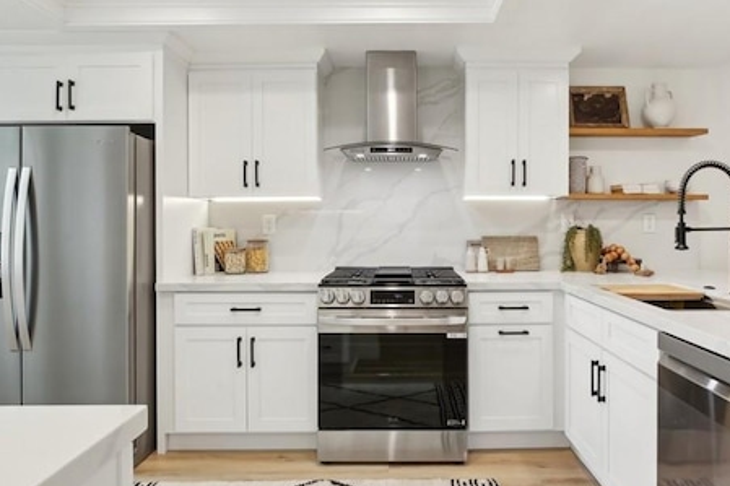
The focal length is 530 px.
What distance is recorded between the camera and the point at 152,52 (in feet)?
9.85

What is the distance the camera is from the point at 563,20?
271 centimetres

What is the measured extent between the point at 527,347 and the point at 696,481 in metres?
1.38

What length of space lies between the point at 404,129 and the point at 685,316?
6.67 feet

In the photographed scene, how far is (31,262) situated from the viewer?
2779 mm

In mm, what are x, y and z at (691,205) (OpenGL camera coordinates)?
(2235, 255, -3461)

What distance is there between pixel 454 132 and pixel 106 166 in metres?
2.10

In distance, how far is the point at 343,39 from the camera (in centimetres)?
302

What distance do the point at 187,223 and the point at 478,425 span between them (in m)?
2.12

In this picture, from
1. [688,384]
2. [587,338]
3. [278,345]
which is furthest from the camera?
[278,345]

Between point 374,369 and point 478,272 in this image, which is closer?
point 374,369

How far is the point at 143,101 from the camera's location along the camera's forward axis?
3019 mm

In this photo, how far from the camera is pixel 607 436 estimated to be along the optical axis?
89.0 inches

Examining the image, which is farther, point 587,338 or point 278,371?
point 278,371

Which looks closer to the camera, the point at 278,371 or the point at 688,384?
the point at 688,384

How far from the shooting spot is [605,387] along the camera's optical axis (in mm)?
2287

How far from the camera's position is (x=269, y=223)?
3.63 meters

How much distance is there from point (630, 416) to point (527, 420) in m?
0.96

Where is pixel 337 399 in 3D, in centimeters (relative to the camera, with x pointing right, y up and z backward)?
(-14, -84, -289)

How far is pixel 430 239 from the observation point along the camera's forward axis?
3.58 m

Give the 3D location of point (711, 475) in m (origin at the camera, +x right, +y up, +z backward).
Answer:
(1.00, -0.67, -1.48)

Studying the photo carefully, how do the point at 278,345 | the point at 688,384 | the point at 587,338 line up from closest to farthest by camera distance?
the point at 688,384
the point at 587,338
the point at 278,345

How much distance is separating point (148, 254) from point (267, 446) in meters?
1.27
